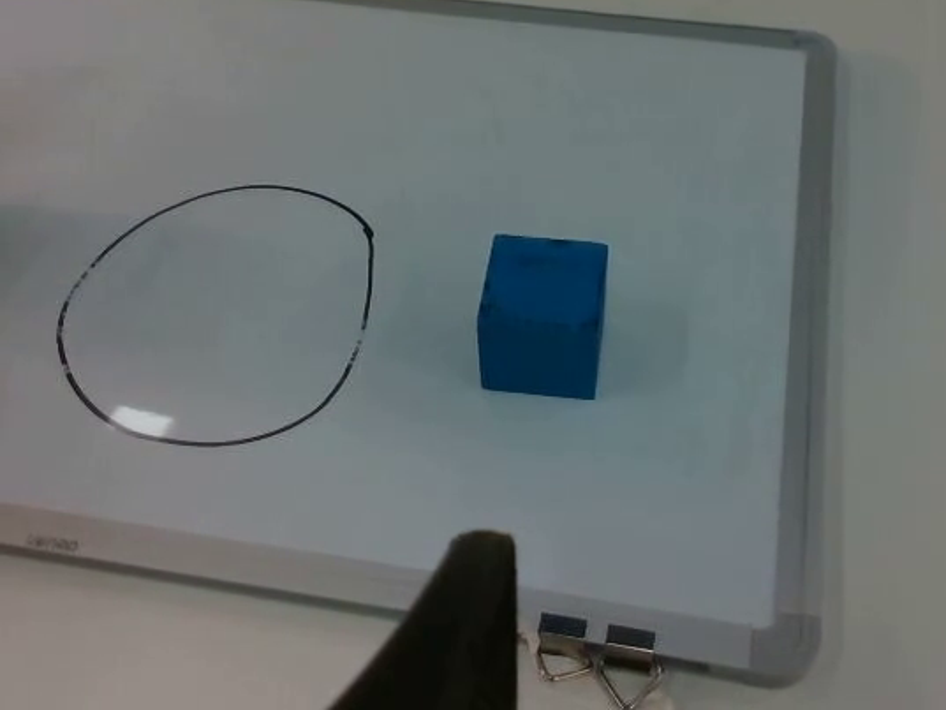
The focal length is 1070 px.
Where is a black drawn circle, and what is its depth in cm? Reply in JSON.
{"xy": [284, 189], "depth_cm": 56.1}
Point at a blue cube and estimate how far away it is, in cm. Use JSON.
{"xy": [546, 286], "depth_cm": 44.3}
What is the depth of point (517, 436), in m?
0.46
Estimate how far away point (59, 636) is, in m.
0.41
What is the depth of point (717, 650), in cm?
39.4
